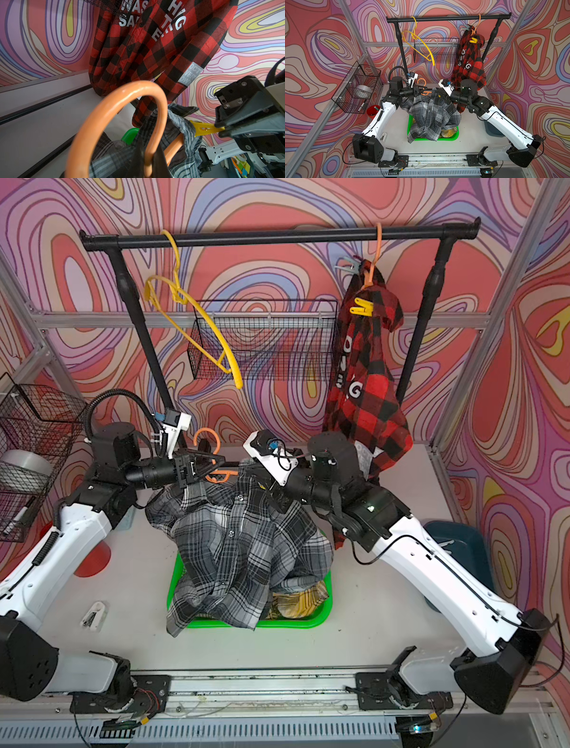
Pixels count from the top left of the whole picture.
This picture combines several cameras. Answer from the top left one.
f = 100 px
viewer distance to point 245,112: 5.2 in
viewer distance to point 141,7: 13.2 in
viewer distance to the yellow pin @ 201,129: 6.0 in
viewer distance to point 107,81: 16.4 in
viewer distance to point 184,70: 10.8 in
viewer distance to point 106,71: 16.0 in
